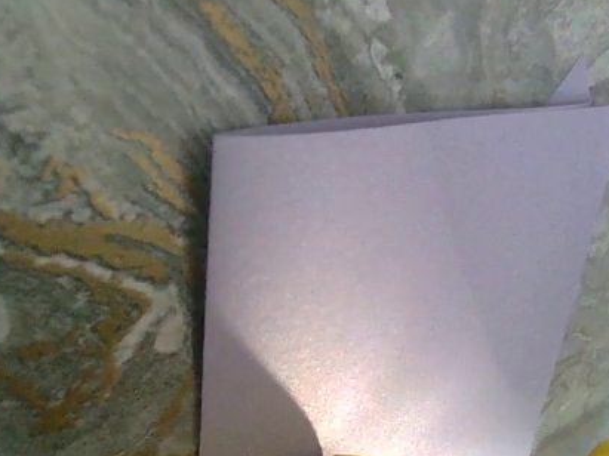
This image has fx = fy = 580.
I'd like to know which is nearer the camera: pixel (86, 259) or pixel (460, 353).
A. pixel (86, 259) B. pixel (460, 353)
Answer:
A.
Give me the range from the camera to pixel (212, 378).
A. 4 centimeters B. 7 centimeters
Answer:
B.
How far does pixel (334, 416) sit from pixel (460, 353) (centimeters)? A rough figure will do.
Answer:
3 centimeters
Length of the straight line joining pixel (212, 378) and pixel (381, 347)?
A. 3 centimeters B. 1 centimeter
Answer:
A.
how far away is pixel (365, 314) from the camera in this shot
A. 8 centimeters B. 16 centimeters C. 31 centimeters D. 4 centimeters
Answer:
A.
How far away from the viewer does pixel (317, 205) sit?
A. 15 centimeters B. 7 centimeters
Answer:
B.
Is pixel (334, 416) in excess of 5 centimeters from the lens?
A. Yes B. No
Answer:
A.
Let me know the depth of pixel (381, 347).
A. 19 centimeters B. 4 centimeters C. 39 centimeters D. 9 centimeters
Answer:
D.
